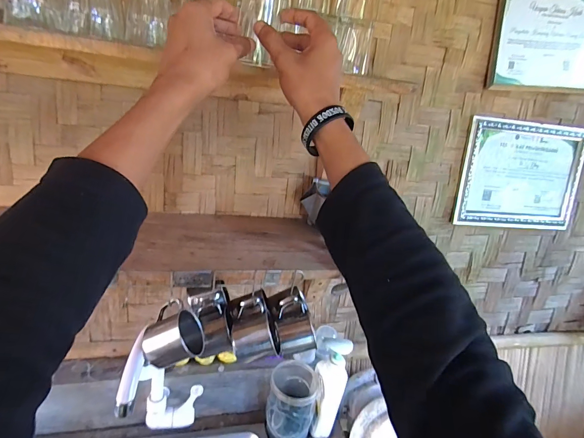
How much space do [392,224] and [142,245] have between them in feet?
1.365

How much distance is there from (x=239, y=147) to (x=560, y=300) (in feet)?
3.380

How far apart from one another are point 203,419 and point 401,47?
90.6 cm

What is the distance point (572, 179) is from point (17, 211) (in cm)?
115.0

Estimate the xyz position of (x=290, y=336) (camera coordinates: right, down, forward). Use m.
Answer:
(-0.004, 0.187, 0.522)

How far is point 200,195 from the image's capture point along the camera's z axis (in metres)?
0.661

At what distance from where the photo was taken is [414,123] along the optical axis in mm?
752

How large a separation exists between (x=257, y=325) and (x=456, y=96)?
0.672m

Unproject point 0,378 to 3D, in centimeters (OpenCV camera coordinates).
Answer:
(-14.9, 8.2, 15.4)

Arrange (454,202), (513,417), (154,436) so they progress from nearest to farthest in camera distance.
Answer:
(513,417) → (154,436) → (454,202)

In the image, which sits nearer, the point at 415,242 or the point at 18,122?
the point at 415,242

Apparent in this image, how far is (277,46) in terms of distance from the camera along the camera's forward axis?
1.092ft

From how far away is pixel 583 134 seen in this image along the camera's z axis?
2.873ft

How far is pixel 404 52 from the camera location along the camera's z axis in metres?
0.707

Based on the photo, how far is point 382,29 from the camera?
684 millimetres

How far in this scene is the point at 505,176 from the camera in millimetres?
850

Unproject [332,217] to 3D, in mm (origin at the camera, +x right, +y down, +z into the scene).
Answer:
(38, -2, 322)

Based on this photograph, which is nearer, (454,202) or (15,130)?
(15,130)

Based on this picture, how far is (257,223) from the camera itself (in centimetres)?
67.2

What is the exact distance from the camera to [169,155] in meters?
0.618

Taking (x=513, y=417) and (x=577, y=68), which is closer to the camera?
(x=513, y=417)

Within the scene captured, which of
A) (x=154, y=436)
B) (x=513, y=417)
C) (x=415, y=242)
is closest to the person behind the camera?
(x=513, y=417)

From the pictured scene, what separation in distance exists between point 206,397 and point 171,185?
461mm
